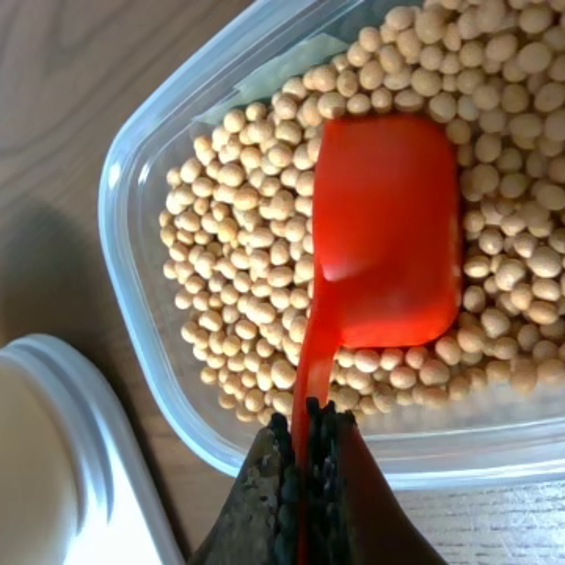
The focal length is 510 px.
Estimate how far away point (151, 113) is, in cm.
14.4
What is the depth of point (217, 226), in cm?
15.6
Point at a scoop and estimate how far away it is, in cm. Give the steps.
Position in the image: (385, 305)
Opposite edges: (313, 285), (459, 299)
Size in pixels = √((459 − 313)² + (299 − 285)²) = 147 px
Physical size ≈ 3.4 cm
Distance from the camera = focal length × physical size / size in pixels = 510 × 3.4 / 147 = 11.8 cm
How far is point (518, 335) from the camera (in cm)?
12.1
